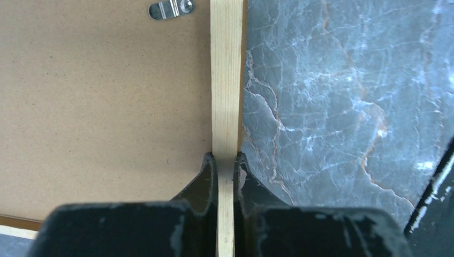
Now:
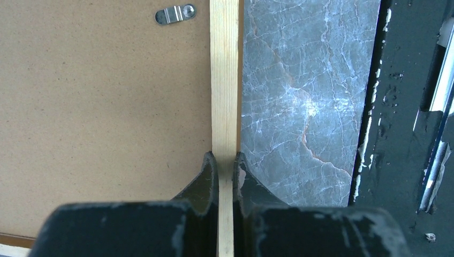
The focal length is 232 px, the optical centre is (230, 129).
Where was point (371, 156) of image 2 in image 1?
[448, 188]
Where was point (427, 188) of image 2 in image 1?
out of view
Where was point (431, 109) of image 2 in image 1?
out of view
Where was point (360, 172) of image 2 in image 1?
[427, 204]
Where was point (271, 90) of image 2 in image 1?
[334, 103]
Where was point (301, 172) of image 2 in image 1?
[352, 197]
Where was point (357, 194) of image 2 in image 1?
[416, 226]
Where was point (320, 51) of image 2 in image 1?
[414, 55]
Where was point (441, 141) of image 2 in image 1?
out of view
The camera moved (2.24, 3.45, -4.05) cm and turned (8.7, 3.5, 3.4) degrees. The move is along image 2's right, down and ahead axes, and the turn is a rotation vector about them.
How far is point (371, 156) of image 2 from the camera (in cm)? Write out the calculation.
In image 1: (448, 188)
Lens distortion: small
Corrected for the turn = (448, 188) rotated by (-8.7, -3.5, -3.4) degrees = (436, 210)
Shift in x = 436 − 371 = 65 px
Pixels from centre = 436 − 230 = 206 px
Depth = (focal length × move right − pixels from centre × move ahead) / shift = (232 × 2.24 − 206 × (-4.05)) / 65 = (519.68 − (-834.3)) / 65 = 1353.98 / 65 = 20.8 cm
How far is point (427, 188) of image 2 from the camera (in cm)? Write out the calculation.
In image 1: out of view, so can't triangulate
Depth ≈ 21.2 cm
